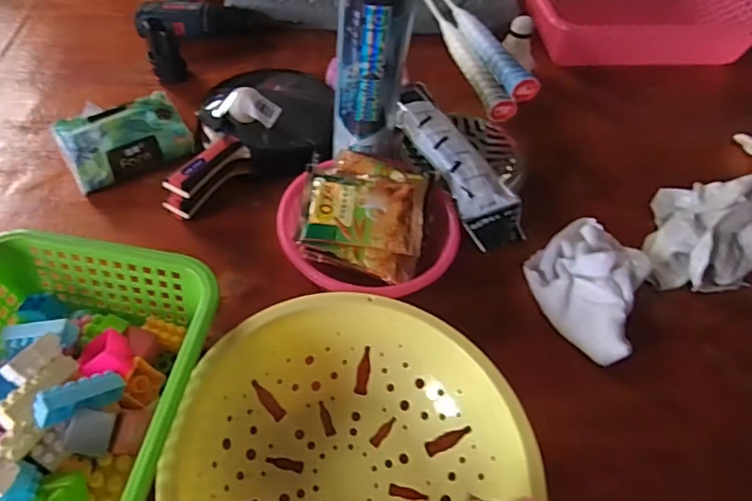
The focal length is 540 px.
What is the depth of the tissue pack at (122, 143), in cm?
61.7
